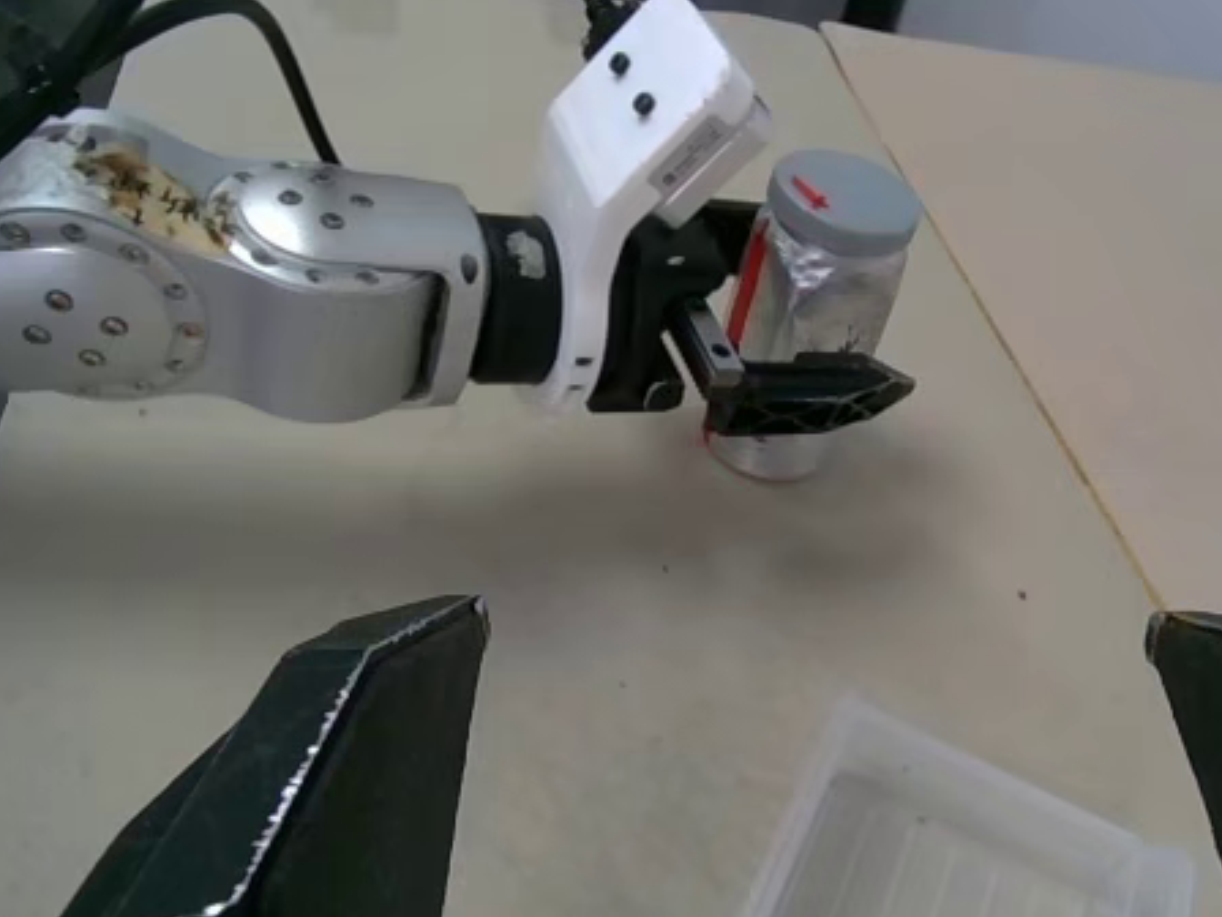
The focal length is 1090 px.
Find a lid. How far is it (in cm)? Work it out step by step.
Location: (838, 200)
Opposite edges: (773, 177), (914, 229)
Size in pixels = √((914 − 773)² + (229 − 177)²) = 150 px
True size ≈ 4.7 cm
Distance from the camera = focal length × true size ÷ size in pixels = 1090 × 4.7 ÷ 150 = 34.2 cm
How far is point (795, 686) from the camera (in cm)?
33.1
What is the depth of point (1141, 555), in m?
0.416
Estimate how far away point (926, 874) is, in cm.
29.4
